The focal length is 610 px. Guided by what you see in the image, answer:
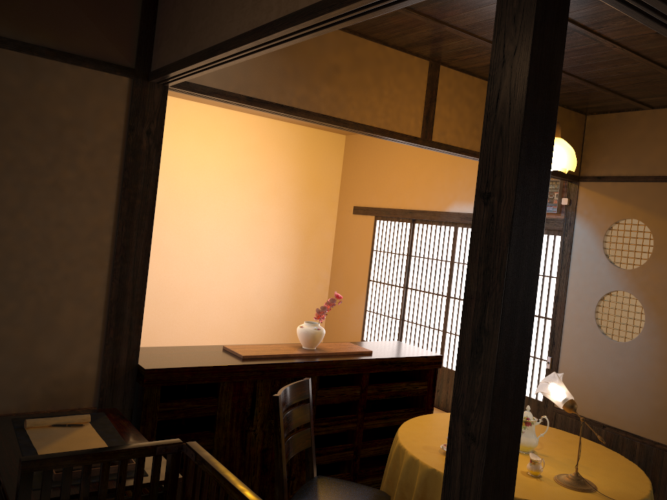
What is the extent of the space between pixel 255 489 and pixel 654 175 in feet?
12.6

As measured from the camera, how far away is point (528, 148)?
124 centimetres

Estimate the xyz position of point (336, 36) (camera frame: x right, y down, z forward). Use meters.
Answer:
(0.02, -1.33, 3.76)

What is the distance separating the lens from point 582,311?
531 cm

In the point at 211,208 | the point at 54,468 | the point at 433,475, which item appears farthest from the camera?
the point at 211,208

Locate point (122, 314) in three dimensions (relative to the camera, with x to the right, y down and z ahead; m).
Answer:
(-1.09, 0.33, 3.15)

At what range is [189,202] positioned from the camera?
7.03 m

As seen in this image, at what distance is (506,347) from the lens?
1.26m

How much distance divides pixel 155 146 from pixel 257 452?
185cm

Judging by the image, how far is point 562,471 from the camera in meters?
3.16

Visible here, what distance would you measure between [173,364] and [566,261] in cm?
368

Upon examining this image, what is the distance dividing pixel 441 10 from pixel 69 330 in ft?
8.43

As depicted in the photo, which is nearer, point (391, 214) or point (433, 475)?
point (433, 475)

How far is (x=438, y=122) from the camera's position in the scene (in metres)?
4.35

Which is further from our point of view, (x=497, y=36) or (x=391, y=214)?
(x=391, y=214)

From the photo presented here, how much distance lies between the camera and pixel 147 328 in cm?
688

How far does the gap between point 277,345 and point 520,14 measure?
3.07 metres

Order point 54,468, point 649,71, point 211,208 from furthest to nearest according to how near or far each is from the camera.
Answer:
1. point 211,208
2. point 649,71
3. point 54,468

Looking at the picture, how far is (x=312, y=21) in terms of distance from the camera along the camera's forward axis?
1906 mm

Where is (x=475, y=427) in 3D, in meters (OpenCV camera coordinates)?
(0.29, 0.36, 1.27)

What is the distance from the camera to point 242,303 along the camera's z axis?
7.56 m

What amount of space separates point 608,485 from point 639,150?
3.00 metres

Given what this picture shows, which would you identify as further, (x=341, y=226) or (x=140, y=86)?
(x=341, y=226)
